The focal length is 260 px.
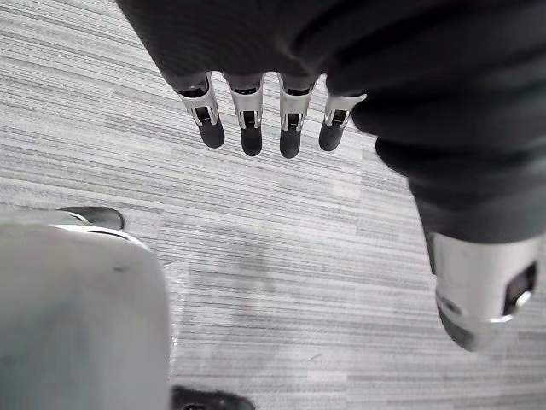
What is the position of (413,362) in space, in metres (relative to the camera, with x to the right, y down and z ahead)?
(0.353, 0.398, 0.692)

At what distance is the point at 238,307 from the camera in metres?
0.580

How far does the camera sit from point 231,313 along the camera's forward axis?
22.61 inches

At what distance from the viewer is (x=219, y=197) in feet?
1.931

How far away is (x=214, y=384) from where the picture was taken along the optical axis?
1.806ft

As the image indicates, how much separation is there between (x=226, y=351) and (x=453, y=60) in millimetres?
629

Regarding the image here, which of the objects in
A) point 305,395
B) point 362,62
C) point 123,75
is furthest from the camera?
point 305,395

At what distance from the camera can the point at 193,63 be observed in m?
0.083

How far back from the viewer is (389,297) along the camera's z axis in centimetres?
70.1

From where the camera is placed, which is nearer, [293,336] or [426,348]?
[293,336]

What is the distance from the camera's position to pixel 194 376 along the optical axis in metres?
0.541

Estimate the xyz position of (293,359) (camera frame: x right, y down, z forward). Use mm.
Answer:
(31, 340, 604)

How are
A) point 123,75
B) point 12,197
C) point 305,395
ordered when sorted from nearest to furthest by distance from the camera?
point 12,197
point 123,75
point 305,395

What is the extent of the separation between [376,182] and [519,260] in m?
0.695

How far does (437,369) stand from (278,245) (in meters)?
0.559

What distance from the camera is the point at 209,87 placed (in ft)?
0.381

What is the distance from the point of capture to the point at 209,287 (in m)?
0.565

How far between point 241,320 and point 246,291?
63 mm

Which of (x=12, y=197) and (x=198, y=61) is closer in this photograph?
(x=198, y=61)

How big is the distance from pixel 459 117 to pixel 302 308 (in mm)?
622

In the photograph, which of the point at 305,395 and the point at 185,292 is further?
the point at 305,395

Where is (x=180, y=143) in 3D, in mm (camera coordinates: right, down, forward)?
(-221, -152, 572)

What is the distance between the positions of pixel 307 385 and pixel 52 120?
30.66 inches
